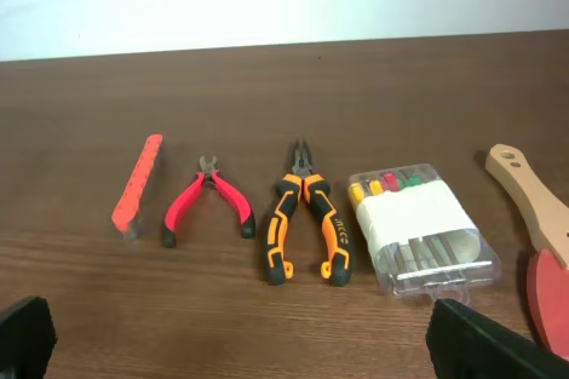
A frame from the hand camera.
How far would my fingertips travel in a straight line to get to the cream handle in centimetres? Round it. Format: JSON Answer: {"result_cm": 28}
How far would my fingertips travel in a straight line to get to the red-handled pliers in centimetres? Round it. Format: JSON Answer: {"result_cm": 27}
